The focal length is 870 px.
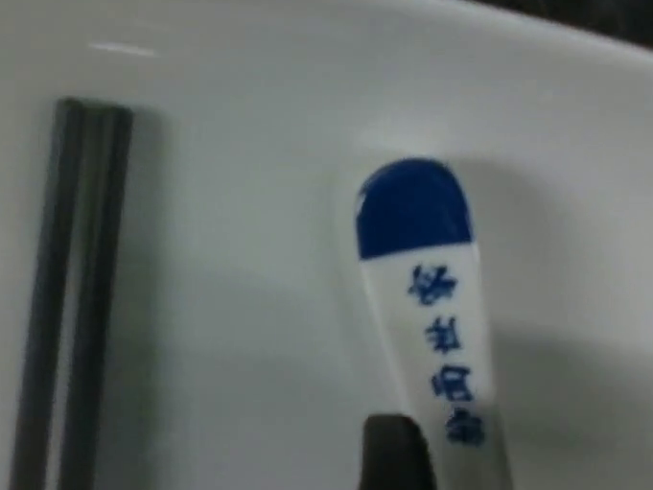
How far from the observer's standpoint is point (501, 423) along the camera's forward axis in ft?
0.47

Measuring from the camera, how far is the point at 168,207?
12.3cm

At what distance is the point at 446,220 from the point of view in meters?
0.12

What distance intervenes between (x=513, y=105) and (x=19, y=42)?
0.07 meters

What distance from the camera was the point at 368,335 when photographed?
0.437 ft

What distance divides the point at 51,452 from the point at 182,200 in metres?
0.04

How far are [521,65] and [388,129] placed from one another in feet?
0.07

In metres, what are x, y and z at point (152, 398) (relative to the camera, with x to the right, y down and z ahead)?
(-0.026, 0.023, 0.131)

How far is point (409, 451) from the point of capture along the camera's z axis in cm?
10.1

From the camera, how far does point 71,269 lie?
0.12 m

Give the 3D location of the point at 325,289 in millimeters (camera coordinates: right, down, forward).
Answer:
(0, 7, 130)

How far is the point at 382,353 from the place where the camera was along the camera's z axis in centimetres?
13.4

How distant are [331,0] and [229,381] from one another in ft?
0.19

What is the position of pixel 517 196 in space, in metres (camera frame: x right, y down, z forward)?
(0.028, -0.007, 0.130)

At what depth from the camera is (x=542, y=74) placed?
123mm

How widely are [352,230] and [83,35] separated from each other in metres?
0.05

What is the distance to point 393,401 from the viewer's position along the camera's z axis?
5.39 inches

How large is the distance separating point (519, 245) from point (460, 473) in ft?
0.12
